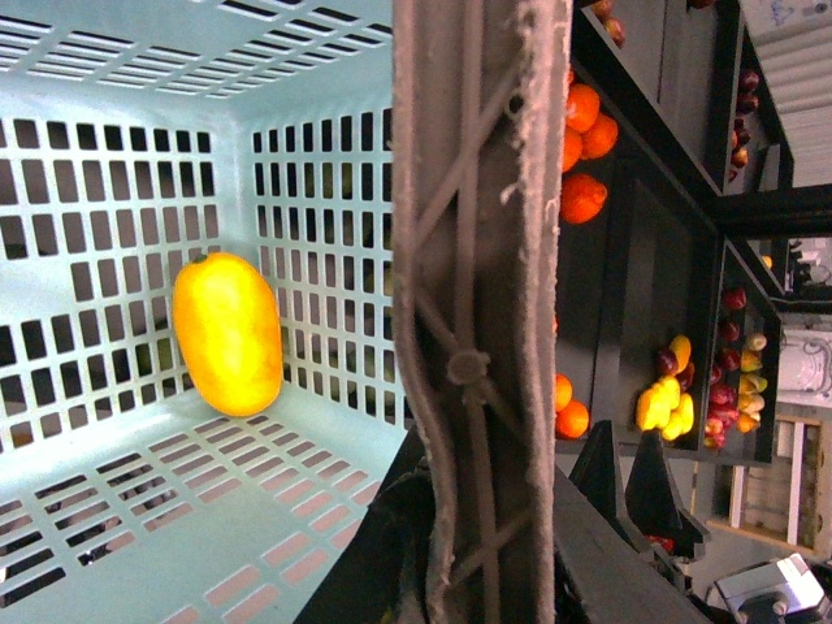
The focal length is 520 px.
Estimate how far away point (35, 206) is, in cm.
25.9
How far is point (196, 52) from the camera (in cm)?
22.3
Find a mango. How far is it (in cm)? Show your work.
Location: (228, 332)
Edges: (212, 252), (245, 417)
Apparent size = sqrt((245 - 212)^2 + (417 - 252)^2) = 168 px
Real size ≈ 10.3 cm
Distance from the camera = focal length * real size / apparent size = 520 * 10.3 / 168 = 31.9 cm
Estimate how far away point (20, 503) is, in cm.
25.8
